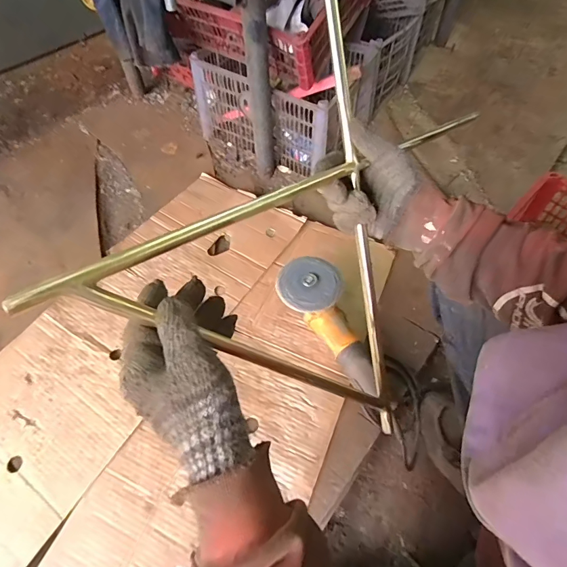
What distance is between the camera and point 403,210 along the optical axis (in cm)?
44.7

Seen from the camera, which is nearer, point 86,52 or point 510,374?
point 510,374

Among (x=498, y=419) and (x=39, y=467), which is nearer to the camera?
(x=498, y=419)

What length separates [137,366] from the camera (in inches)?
12.09

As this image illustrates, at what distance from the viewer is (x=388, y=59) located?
39.39 inches

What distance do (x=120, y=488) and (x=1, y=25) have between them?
146.5 centimetres

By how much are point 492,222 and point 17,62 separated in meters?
1.585

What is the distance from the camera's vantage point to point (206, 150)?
105.1 centimetres

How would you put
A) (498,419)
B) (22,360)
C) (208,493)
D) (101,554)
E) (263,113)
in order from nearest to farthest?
(208,493)
(498,419)
(101,554)
(22,360)
(263,113)

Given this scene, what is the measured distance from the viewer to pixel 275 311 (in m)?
0.803

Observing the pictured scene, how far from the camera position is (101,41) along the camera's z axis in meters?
1.304

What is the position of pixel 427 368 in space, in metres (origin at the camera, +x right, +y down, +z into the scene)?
(0.284, 0.162, 0.766)

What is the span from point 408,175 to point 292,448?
1.574 ft

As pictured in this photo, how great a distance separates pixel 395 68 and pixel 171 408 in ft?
3.716

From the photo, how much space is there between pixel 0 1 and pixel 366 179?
147.4 cm

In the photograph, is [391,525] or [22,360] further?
[22,360]

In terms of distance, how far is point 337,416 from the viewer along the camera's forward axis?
687 millimetres

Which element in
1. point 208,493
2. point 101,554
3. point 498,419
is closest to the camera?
point 208,493

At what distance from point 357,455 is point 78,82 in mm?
1363

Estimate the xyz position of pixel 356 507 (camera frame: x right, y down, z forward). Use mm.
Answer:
(120, 358, 659)

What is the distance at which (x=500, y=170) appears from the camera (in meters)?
0.996

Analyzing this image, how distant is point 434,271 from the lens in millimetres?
450

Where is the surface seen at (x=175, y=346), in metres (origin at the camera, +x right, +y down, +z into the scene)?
(-0.083, 0.047, 0.307)
